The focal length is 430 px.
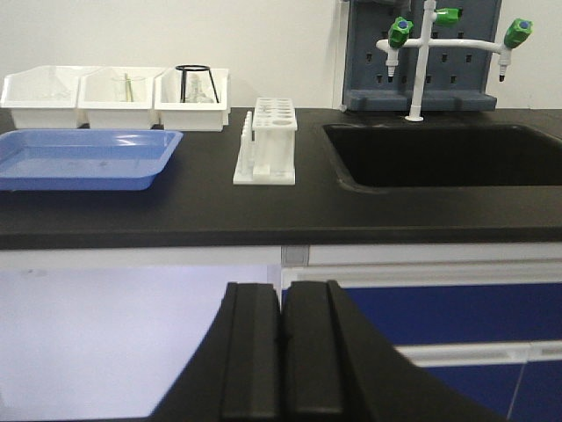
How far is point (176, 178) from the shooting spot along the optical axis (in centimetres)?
71.4

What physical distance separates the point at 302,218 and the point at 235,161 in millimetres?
254

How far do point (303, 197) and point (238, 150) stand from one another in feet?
0.812

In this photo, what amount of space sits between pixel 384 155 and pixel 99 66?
784 mm

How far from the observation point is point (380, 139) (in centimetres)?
107.2

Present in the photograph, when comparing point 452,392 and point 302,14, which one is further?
point 302,14

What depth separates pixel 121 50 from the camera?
116.9cm

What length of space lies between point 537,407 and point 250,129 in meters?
0.689

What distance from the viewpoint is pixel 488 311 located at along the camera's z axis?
66.1cm

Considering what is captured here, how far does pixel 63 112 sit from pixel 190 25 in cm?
40.7

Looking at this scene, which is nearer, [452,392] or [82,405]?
[452,392]

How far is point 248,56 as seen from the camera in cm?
119.0

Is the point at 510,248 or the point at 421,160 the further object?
the point at 421,160

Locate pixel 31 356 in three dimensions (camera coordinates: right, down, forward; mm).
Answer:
(-604, 381, 1069)

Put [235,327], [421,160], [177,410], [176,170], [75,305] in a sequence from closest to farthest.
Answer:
[177,410], [235,327], [176,170], [75,305], [421,160]

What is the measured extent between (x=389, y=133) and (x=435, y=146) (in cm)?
12.3

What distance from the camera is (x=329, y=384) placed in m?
0.085

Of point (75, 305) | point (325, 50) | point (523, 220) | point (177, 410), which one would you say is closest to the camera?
point (177, 410)

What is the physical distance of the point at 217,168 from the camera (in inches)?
30.11

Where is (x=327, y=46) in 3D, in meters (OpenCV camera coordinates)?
(0.128, -0.414, 1.190)

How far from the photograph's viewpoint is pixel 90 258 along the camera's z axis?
56.6 centimetres

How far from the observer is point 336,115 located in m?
1.158

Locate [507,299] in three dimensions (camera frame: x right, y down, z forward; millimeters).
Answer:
(337, 149, 656)
